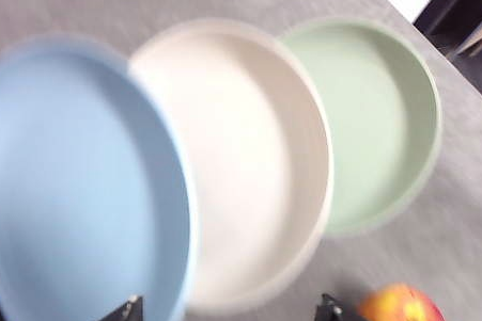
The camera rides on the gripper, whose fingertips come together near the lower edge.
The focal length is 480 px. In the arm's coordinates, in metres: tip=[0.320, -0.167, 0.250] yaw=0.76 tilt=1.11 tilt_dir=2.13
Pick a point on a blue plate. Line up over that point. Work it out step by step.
Blue plate: pixel (62, 192)
Spot straight below the gripper: below the picture
Error right in the picture ≈ -0.060 m
Error up in the picture ≈ 0.146 m
Picture right, in the arm's axes = (cos(yaw), sin(yaw)) = (cos(0.76), sin(0.76)) = (0.725, 0.689)
Picture up, in the arm's axes = (-sin(yaw), cos(yaw)) = (-0.689, 0.725)
Move = error right × picture right + error up × picture up = -0.060 × (0.725, 0.689) + 0.146 × (-0.689, 0.725) = (-0.144, 0.065) m
New position = tip + move = (0.320, -0.167) + (-0.144, 0.065) = (0.176, -0.102) m
Distance to move = √((-0.144)² + 0.065²) = 0.158 m
Lined up to begin with (within 0.02 m)? 0.158 ≥ 0.02, so no
